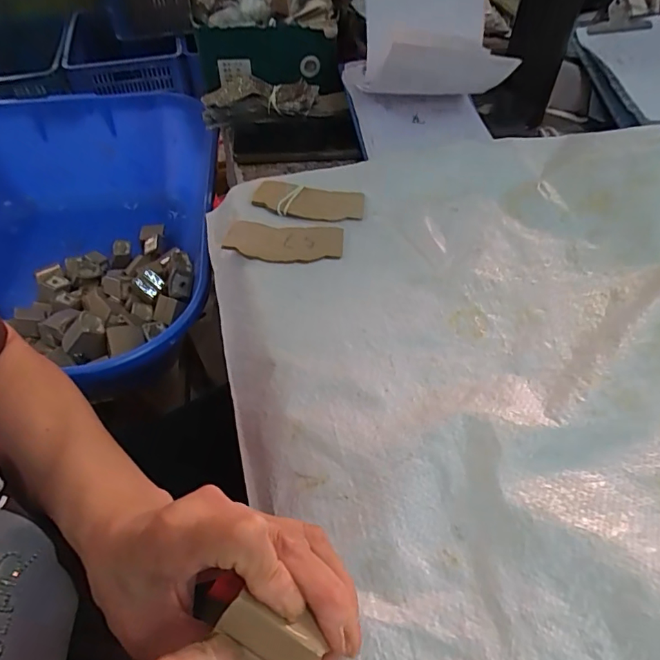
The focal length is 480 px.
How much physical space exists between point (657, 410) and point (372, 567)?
22.8cm

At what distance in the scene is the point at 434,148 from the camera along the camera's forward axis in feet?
1.765

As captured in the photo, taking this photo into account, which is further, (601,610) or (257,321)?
(257,321)

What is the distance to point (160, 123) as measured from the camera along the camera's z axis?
2.787 feet

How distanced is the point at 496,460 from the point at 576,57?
571 millimetres

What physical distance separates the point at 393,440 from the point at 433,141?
1.240 ft

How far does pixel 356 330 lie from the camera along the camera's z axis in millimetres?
386

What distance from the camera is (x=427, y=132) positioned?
55.3 centimetres

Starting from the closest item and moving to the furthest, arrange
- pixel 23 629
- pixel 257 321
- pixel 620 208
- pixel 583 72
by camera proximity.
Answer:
pixel 23 629, pixel 257 321, pixel 620 208, pixel 583 72

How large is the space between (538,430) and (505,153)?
0.344 meters

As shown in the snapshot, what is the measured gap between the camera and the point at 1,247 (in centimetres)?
86.2

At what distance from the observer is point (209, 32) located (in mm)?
560

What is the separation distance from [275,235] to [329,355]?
0.502ft

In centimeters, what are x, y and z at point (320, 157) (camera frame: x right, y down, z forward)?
(-1.0, -19.2, 53.4)

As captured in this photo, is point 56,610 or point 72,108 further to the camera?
point 72,108

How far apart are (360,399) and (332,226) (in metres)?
0.196

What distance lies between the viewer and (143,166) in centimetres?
88.4

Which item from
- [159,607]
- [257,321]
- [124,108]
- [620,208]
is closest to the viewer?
[159,607]

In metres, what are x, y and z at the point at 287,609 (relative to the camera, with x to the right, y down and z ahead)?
(-0.016, 0.107, 0.184)

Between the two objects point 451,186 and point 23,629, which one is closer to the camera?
point 23,629

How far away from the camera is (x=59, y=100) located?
0.839 meters

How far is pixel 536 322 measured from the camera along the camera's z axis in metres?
0.395

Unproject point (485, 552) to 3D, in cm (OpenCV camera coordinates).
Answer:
(8.9, 12.8, 27.5)
